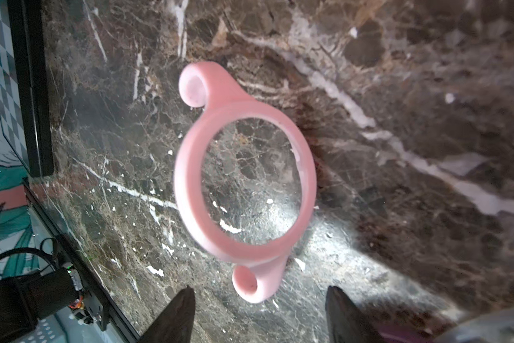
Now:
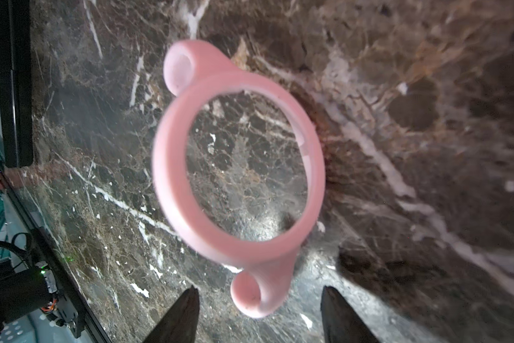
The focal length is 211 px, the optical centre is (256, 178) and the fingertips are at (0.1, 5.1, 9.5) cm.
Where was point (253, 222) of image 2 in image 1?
[246, 182]
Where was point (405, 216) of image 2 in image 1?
[370, 144]
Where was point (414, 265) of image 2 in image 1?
[382, 188]
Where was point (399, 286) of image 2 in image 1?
[373, 211]
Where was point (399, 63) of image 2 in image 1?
[348, 12]
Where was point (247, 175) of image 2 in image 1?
[236, 140]
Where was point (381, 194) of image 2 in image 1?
[348, 130]
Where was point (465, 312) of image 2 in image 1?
[429, 221]
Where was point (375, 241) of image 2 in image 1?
[348, 174]
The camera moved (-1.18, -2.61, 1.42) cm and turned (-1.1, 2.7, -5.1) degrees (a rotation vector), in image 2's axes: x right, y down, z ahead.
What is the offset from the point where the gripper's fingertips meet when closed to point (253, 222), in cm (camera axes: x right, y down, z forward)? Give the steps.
Match in image 1: (246, 182)
Lens distortion: small
Without the rotation = (246, 182) rotated by (1.1, -2.7, 5.1) degrees = (236, 177)
Shift in y = 177 - 222 = -45 px
Pixels from centre = 177 - 178 = -1 px
Depth = (focal length * move down - pixels from centre * move ahead) / shift = (211 * (-2.61) - (-1) * 1.42) / (-45) = (-550.71 - (-1.42)) / (-45) = -549.29 / (-45) = 12.2 cm
Right of the camera ~ -0.1 cm
Down from the camera ~ 2.4 cm
Offset = (right, down, depth) - fingertips = (-0.1, 2.4, 12.2) - (0.1, 5.1, 9.5) = (-0.2, -2.7, 2.7) cm
Would the fingertips close on that exact spot? no
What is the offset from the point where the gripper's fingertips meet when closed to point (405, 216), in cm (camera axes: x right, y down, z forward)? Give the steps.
Match in image 1: (370, 144)
Lens distortion: small, but non-square pixels can throw off triangulation
Estimated depth ~ 8.6 cm
Right of the camera ~ 6.1 cm
Down from the camera ~ 1.4 cm
Offset = (right, down, depth) - fingertips = (6.1, 1.4, 8.6) - (0.1, 5.1, 9.5) = (6.0, -3.7, -0.9) cm
Would the fingertips close on that exact spot? no
